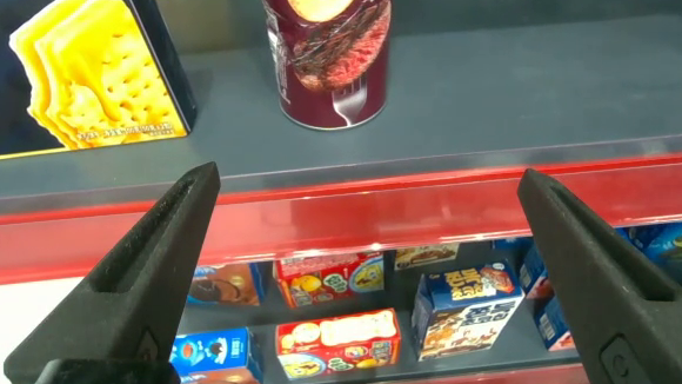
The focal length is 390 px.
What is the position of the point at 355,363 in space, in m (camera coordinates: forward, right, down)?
(0.485, 0.019, 0.219)

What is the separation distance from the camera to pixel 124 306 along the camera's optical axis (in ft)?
0.24

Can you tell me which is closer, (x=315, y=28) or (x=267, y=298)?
(x=315, y=28)

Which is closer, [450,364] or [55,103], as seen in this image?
[55,103]

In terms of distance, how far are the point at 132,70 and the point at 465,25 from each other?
0.754 ft

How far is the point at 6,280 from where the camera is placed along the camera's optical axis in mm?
204

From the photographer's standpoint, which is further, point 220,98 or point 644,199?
point 220,98

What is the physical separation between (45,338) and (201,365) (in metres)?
0.42

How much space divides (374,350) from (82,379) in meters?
0.44

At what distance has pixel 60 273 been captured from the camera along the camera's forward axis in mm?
205

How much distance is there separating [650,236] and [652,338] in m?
0.60

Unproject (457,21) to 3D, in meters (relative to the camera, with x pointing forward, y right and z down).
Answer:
(0.294, 0.089, -0.129)

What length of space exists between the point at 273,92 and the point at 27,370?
0.21 meters

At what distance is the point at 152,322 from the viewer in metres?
0.08

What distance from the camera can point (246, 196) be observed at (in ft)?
0.64

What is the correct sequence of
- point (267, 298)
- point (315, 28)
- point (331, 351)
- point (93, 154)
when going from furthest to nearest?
point (267, 298) → point (331, 351) → point (93, 154) → point (315, 28)

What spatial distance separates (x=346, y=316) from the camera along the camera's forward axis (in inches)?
18.51

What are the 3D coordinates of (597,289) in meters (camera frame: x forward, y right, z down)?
(0.086, 0.058, 0.022)

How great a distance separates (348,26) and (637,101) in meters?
0.18

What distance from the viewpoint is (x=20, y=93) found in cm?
18.9

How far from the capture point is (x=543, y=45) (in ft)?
0.88

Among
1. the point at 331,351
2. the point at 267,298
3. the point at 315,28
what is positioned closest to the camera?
the point at 315,28

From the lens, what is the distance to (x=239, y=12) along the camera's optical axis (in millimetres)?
320
